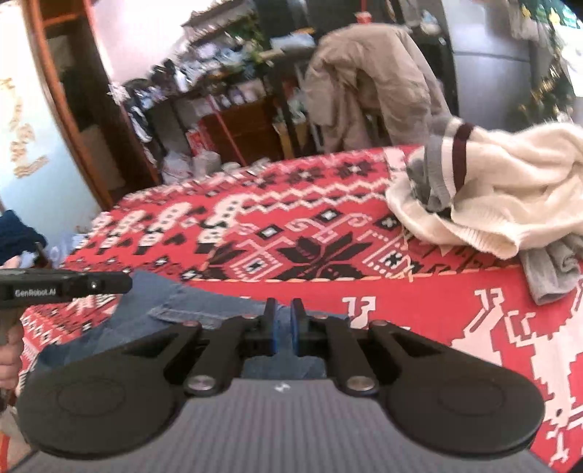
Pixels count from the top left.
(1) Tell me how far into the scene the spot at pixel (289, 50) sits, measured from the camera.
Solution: 117.6 cm
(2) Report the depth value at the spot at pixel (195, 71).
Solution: 157.6 cm
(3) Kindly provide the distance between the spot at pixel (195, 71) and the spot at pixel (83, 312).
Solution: 183.7 cm
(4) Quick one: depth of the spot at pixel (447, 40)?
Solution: 85.4 cm
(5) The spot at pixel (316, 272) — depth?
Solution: 25.3 cm
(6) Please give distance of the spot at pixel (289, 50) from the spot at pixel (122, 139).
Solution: 195.1 cm
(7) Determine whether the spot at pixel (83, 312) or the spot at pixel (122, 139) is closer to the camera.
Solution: the spot at pixel (83, 312)
